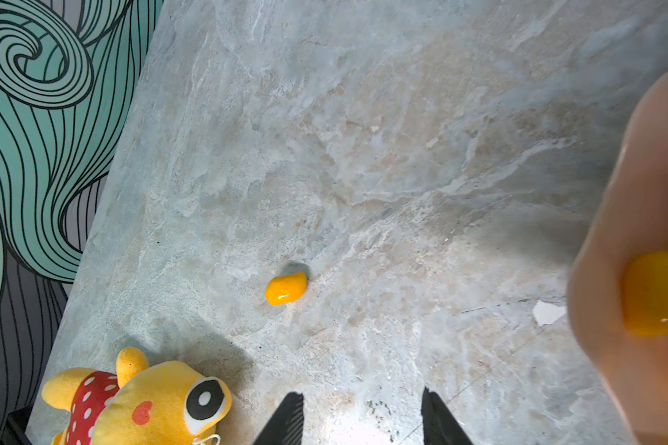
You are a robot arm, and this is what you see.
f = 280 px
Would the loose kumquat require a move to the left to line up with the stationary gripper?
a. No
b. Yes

a. No

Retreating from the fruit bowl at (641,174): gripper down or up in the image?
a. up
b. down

b. down

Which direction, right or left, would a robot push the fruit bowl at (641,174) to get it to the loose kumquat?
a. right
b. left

b. left

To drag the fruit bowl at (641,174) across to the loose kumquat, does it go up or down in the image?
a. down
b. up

a. down

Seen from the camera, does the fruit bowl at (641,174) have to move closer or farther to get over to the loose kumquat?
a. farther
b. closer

a. farther

